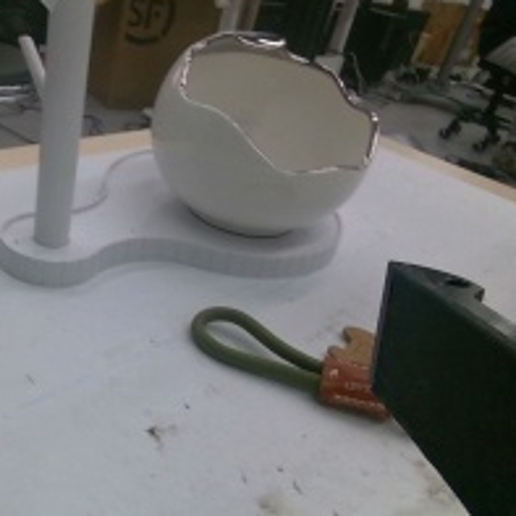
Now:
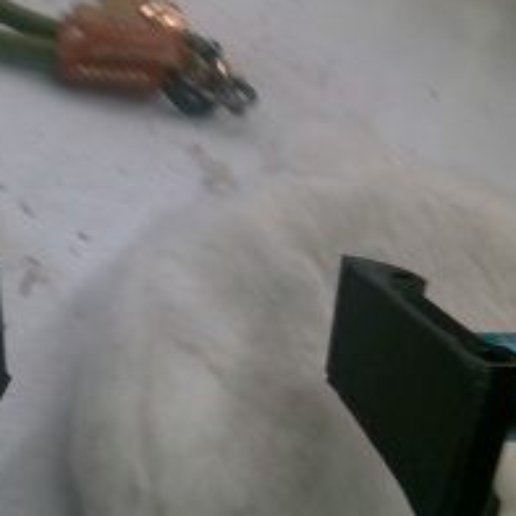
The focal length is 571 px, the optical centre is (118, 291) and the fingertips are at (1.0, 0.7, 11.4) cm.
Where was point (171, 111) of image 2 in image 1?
[400, 433]
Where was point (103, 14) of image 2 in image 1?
[349, 356]
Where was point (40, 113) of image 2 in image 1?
[306, 423]
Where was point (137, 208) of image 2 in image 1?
[375, 501]
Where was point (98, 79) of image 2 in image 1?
[348, 405]
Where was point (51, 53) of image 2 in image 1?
[316, 383]
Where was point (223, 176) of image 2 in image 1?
[443, 489]
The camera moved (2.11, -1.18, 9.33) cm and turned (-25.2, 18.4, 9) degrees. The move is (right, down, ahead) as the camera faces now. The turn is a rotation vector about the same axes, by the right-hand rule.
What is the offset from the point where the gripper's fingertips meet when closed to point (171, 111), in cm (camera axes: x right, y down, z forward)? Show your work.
Match in image 1: (400, 433)
Lens distortion: small
Corrected for the turn = (400, 433) rotated by (25.2, -18.4, -9) degrees = (193, 147)
Shift in y = 147 − 111 = 36 px
Pixels from centre = 147 − 291 = -144 px
Depth = (focal length × move down − pixels from centre × move ahead) / shift = (571 × (-1.18) − (-144) × 9.33) / 36 = (-673.78 − (-1343.52)) / 36 = 669.74 / 36 = 18.6 cm
Right of the camera = (x − centre x) × depth / focal length = (171 − 118) × 18.6 / 571 = 1.7 cm
Down from the camera = (y − centre y) × depth / focal length = (111 − 291) × 18.6 / 571 = -5.9 cm
From the fingertips = (right, down, depth) − fingertips = (1.7, -5.9, 18.6) − (1.0, 0.7, 11.4) = (0.7, -6.6, 7.2) cm
Between the fingers? no
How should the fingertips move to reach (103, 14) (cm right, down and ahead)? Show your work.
Match in image 1: (349, 356)
Lens distortion: small
Corrected for the turn = (349, 356) rotated by (25.2, -18.4, -9) degrees = (146, 78)
Shift in y = 78 − 14 = 64 px
Pixels from centre = 78 − 291 = -213 px
Depth = (focal length × move down − pixels from centre × move ahead) / shift = (571 × (-1.18) − (-213) × 9.33) / 64 = (-673.78 − (-1987.29)) / 64 = 1313.51 / 64 = 20.5 cm
Right of the camera = (x − centre x) × depth / focal length = (103 − 118) × 20.5 / 571 = -0.5 cm
Down from the camera = (y − centre y) × depth / focal length = (14 − 291) × 20.5 / 571 = -9.9 cm
From the fingertips = (right, down, depth) − fingertips = (-0.5, -9.9, 20.5) − (1.0, 0.7, 11.4) = (-1.5, -10.6, 9.1) cm
Between the fingers? no
